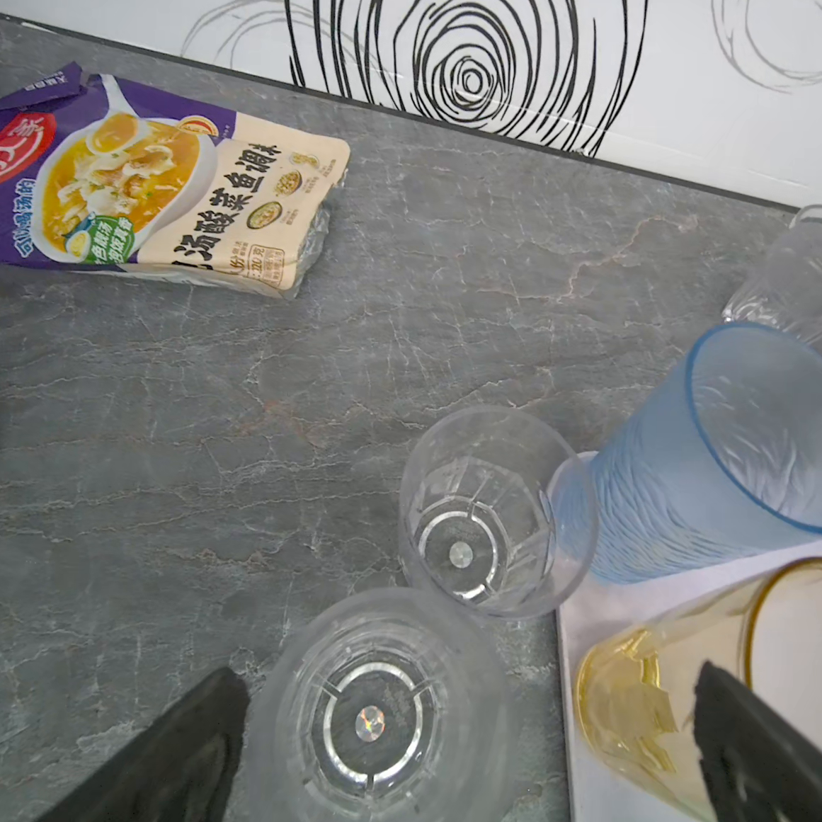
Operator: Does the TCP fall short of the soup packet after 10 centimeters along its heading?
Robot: yes
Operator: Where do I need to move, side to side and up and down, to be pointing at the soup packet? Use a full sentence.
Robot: To line the gripper up with the soup packet, it should move 23.3 centimeters left and 7.9 centimeters up.
